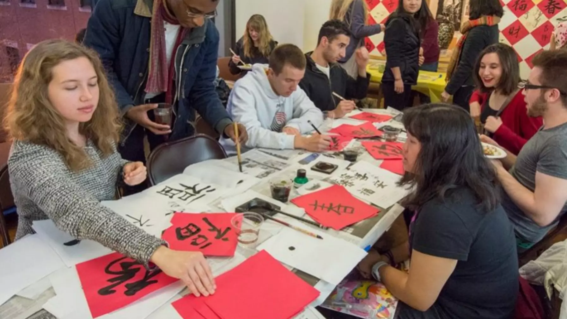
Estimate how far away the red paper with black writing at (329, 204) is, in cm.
143.1
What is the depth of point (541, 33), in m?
4.113
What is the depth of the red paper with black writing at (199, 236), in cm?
121.5
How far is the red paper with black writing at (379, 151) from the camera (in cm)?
205.9
